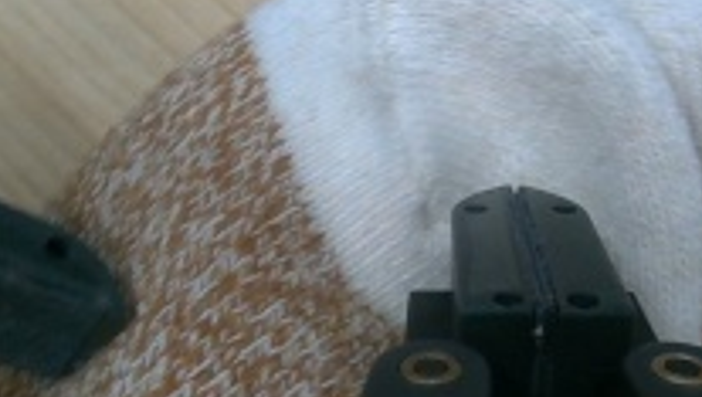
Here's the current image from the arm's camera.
Input: Distance of the point at (378,208) from the lens?
(A) 91 mm (B) 46 mm (C) 178 mm (D) 349 mm
Output: A
Input: Distance of the point at (591,361) from the lens?
(A) 37 mm (B) 70 mm (C) 10 mm (D) 20 mm
Output: B
Input: Distance of the point at (568,252) from the lens?
(A) 53 mm (B) 79 mm
Output: B
Input: Distance of the point at (659,42) from the lens?
(A) 91 mm (B) 43 mm
Output: A
Input: Distance of the point at (266,205) from the lens?
(A) 91 mm (B) 339 mm (C) 176 mm (D) 652 mm
Output: A
Input: Distance of the point at (154,32) from the lens?
(A) 140 mm (B) 197 mm
Output: B
Input: The point at (540,167) is how far from the camera?
(A) 150 mm (B) 93 mm
Output: B
